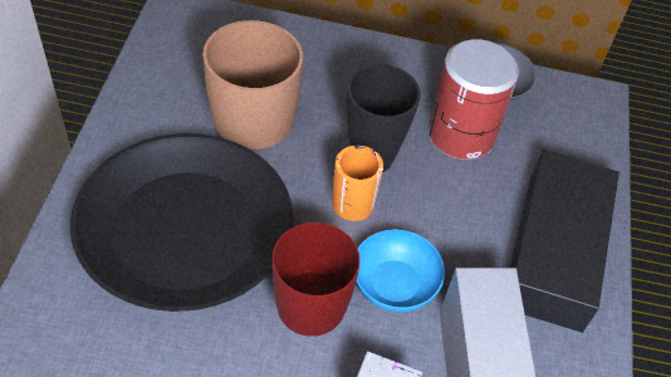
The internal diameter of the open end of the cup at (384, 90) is 64 millimetres.
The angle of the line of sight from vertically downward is 37°.
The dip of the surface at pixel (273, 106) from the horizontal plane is 88°.
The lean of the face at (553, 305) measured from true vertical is 0°.
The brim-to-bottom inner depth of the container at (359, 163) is 59 millimetres.
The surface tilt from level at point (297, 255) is 86°.
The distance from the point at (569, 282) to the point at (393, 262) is 167 millimetres.
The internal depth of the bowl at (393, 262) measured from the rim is 23 millimetres.
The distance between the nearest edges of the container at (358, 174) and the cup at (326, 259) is 65 millimetres.
